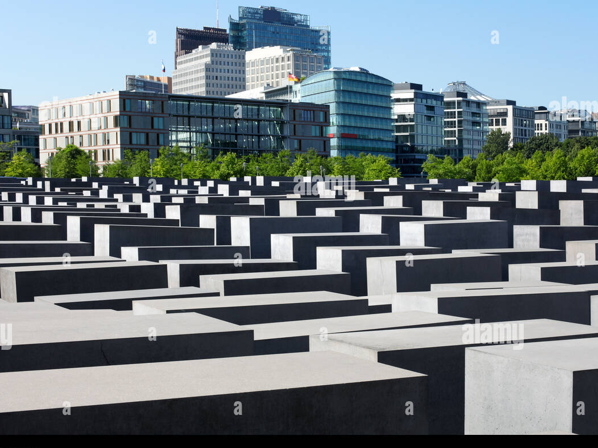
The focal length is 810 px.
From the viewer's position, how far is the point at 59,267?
11567 mm

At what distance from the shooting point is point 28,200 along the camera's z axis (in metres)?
32.3

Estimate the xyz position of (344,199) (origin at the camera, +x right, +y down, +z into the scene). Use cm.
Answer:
(160, -87, 2872)

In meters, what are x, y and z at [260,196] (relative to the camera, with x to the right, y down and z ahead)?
(-1.57, -1.13, 32.74)

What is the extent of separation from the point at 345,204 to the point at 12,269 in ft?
44.7

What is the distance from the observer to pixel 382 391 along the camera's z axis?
524cm

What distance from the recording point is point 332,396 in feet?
16.6

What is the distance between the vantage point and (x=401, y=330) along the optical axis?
7.59m

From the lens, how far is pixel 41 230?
57.1 ft

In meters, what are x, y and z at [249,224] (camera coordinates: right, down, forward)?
(-1.03, 0.01, 17.01)

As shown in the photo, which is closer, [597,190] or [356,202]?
[356,202]

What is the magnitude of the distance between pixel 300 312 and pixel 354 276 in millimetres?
4519

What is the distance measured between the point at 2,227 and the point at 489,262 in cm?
991

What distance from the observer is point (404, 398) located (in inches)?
210

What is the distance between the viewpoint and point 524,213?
69.9 ft

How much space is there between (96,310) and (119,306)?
5.12ft

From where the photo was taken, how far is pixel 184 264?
12729 mm

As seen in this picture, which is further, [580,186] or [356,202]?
[580,186]

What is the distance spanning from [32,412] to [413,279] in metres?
8.51

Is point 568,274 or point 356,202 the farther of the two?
point 356,202
